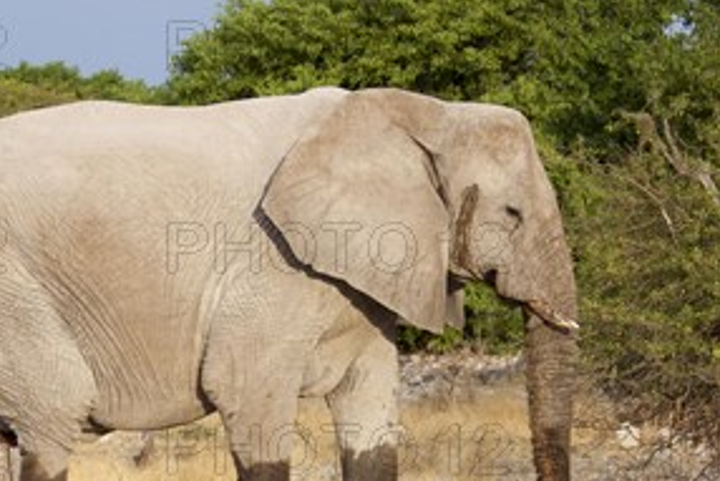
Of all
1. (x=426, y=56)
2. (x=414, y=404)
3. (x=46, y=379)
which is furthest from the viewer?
(x=426, y=56)

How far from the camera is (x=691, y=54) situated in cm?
5903

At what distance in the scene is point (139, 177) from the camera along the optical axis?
2690cm

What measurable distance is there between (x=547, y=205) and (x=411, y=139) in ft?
2.91

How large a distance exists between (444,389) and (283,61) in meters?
10.6

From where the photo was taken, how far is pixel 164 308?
26.9 m

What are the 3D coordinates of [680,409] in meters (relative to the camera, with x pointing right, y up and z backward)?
(2.85, -1.50, -42.89)

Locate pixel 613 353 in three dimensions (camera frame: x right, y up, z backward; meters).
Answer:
(2.26, -1.01, -43.19)

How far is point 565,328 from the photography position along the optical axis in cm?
2778

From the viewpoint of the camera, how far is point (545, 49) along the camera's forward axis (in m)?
77.0

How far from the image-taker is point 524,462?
53.9 m

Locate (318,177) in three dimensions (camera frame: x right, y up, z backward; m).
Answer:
(-0.23, 0.35, -26.98)

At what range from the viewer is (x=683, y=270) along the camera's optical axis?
142 ft

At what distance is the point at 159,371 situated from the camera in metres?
27.1

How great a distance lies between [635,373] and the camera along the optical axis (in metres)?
43.9

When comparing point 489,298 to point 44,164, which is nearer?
point 44,164

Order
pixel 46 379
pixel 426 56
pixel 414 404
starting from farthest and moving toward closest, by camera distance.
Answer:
pixel 426 56 > pixel 414 404 > pixel 46 379

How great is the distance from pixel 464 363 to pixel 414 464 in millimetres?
25089

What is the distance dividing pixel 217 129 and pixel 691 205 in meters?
17.1

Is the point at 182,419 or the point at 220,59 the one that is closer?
the point at 182,419

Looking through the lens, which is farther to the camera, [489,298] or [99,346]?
[489,298]

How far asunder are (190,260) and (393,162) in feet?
4.92

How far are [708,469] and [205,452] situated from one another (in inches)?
428
